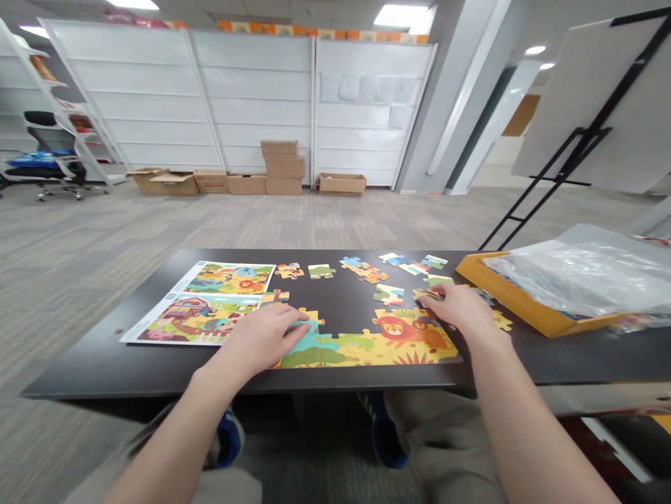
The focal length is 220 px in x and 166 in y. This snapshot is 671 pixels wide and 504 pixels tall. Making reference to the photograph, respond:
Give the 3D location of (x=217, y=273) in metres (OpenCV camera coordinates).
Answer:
(-0.259, 0.063, 0.457)

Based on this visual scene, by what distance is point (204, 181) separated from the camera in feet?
8.185

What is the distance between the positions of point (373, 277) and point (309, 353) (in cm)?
24.5

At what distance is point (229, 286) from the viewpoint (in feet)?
1.391

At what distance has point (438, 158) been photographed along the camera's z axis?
2658 mm

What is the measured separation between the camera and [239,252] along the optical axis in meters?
1.563

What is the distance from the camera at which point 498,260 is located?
0.497m

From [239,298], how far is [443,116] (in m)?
3.053

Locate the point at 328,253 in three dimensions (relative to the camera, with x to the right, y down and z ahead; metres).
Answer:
(-0.059, 0.022, 1.638)

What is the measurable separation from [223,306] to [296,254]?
1.206 metres

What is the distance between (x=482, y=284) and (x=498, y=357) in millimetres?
249

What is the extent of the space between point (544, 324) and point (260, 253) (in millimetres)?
1504

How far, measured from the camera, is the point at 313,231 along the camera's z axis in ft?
6.099

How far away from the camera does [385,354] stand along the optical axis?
0.316 meters

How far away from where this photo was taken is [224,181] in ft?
8.362

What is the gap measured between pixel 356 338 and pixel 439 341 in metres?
0.129

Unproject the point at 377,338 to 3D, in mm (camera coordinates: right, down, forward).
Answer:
(64, 179, 338)

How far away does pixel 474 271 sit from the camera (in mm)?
495
